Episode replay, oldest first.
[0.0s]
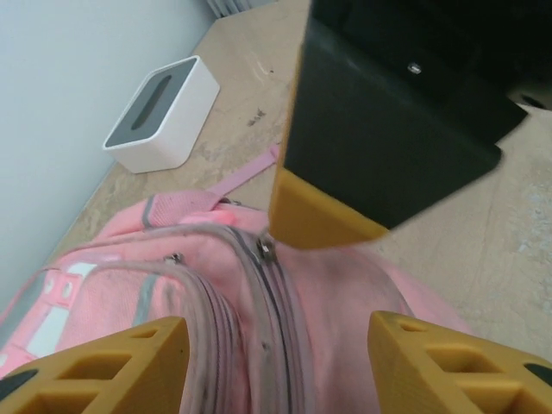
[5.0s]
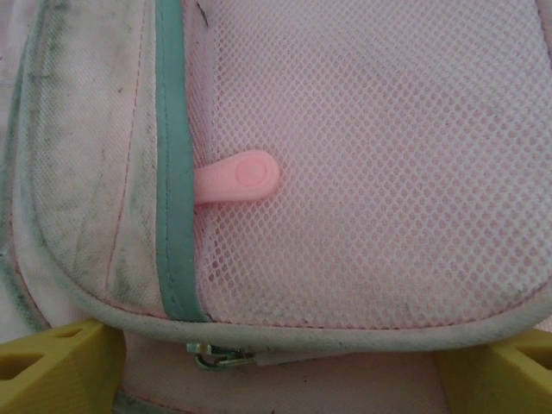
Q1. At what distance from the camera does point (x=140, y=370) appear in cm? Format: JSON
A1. {"answer_cm": 10}

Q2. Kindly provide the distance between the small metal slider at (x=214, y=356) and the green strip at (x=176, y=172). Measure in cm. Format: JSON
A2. {"answer_cm": 5}

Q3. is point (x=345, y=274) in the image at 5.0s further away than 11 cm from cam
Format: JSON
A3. {"answer": false}

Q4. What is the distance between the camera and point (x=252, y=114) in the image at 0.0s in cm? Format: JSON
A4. {"answer_cm": 48}

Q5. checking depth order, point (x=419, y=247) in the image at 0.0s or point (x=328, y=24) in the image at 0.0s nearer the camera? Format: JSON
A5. {"answer": "point (x=328, y=24) in the image at 0.0s"}

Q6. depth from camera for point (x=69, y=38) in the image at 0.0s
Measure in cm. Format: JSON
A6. {"answer_cm": 57}

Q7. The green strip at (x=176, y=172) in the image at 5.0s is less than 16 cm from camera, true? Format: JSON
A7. {"answer": true}

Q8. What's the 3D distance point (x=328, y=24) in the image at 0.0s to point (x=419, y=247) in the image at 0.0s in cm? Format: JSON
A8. {"answer_cm": 23}

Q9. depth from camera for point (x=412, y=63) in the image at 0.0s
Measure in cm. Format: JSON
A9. {"answer_cm": 7}

